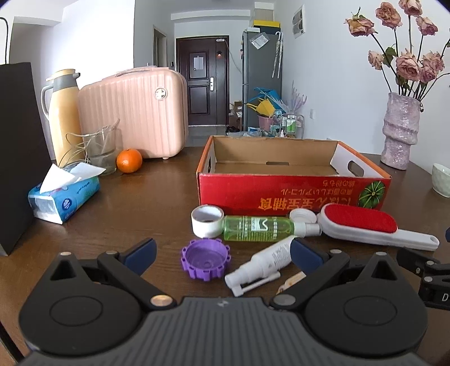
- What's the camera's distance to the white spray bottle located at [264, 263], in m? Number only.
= 0.202
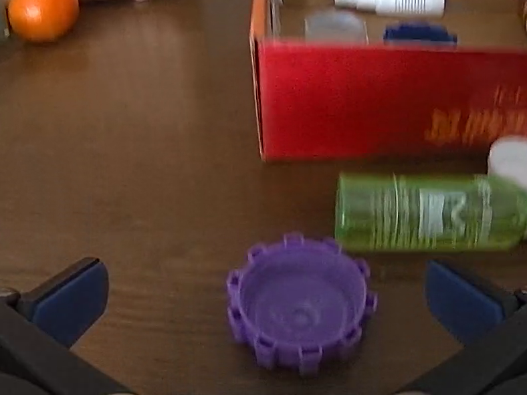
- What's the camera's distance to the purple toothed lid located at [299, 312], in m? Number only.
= 0.181
